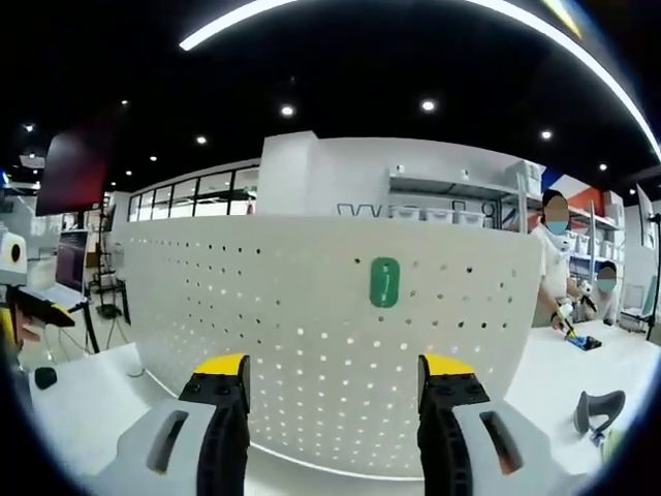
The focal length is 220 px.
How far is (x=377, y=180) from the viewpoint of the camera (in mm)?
2569

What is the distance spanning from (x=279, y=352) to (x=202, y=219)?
0.623 ft

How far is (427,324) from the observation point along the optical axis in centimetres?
17.9

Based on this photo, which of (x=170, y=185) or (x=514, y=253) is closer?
(x=514, y=253)

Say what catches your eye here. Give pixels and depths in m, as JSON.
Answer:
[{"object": "board", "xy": [310, 341], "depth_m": 0.209}]

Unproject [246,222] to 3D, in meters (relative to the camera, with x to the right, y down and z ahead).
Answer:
(-0.096, -0.036, 0.224)

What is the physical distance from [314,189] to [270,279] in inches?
105.80

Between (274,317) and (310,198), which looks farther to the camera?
(310,198)

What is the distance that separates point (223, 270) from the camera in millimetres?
238

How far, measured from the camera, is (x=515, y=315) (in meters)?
0.15

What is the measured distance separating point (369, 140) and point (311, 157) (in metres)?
0.81

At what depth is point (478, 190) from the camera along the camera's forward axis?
1.92 meters

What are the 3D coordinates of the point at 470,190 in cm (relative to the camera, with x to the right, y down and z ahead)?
(149.6, -71.5, 198.2)

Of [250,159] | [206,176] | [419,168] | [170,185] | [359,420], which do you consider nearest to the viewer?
[359,420]

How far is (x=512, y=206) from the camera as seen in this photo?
2.11 meters

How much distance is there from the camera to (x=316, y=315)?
0.21m

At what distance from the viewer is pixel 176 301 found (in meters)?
0.27

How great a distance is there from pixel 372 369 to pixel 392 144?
2895mm
